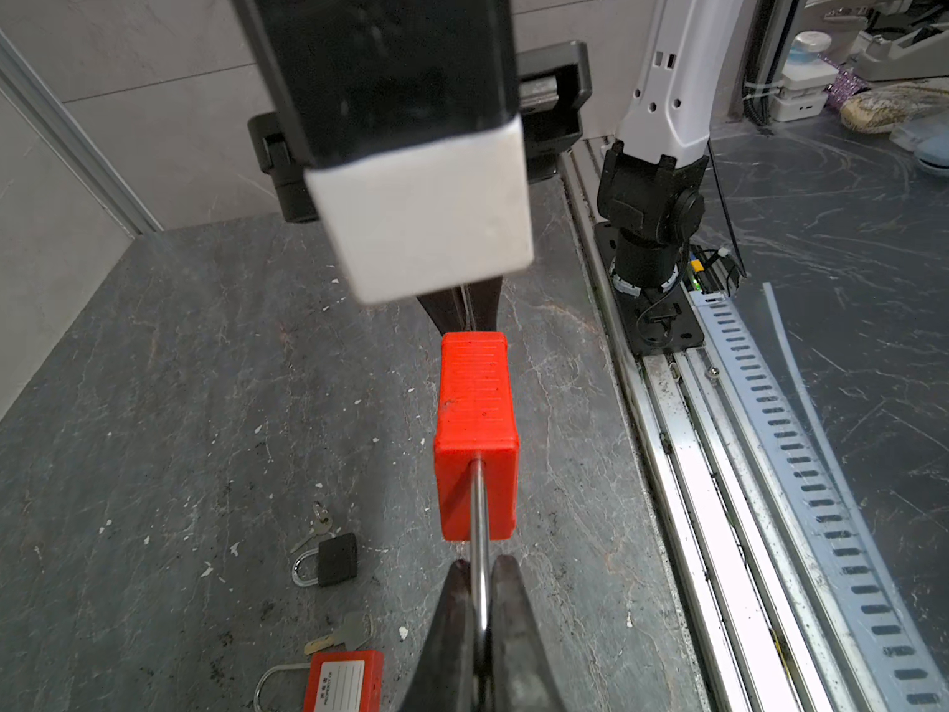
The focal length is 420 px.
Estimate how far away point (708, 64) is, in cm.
30.6
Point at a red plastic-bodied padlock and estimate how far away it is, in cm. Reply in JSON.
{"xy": [475, 415], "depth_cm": 10.4}
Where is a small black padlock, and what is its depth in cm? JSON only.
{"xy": [334, 553], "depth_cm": 33.8}
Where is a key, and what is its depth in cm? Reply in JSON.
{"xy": [355, 631], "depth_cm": 31.0}
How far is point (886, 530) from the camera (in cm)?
29.9
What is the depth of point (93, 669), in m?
0.321
